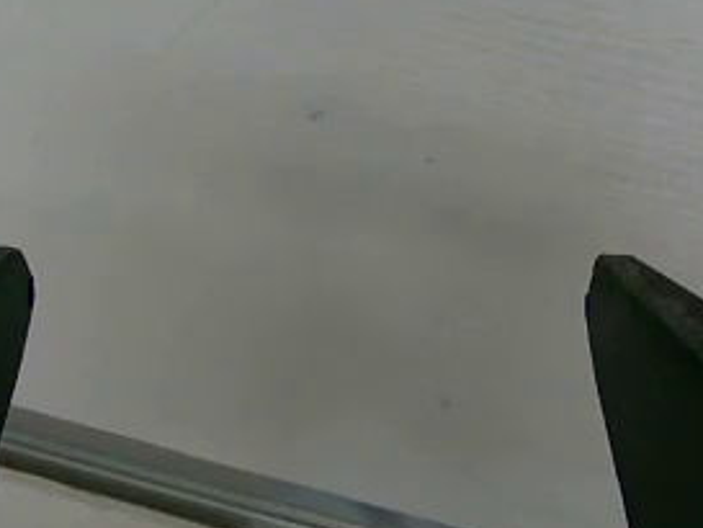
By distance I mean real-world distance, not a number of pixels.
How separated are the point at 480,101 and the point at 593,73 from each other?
0.112 feet

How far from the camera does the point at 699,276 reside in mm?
317

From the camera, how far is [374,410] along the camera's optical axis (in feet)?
1.14

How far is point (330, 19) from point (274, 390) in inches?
5.08

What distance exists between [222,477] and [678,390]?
0.937 feet

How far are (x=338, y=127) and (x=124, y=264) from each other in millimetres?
93

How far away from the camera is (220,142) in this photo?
324 mm

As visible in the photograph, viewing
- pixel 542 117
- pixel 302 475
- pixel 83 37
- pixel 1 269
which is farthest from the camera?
pixel 302 475

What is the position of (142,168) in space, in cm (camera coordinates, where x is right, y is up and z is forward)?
(-6.9, 3.2, 33.4)

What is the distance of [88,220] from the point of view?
34.6 cm

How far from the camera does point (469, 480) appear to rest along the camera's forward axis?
0.35 meters

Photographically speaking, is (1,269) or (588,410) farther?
(588,410)

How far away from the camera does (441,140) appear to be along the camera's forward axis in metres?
0.31

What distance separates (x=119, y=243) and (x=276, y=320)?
0.198 feet

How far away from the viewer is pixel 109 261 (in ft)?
1.15

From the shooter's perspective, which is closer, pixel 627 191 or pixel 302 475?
pixel 627 191

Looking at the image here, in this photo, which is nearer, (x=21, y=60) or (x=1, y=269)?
(x=1, y=269)

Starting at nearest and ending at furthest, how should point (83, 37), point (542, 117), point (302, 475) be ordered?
point (542, 117) → point (83, 37) → point (302, 475)

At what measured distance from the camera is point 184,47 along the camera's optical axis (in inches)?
12.42

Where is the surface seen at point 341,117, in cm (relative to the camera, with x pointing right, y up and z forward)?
(-0.3, 4.6, 31.3)

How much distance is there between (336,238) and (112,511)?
143 mm

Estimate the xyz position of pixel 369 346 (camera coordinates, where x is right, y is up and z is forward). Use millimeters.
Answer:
(6, -27, 339)

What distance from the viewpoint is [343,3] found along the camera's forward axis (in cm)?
30.1
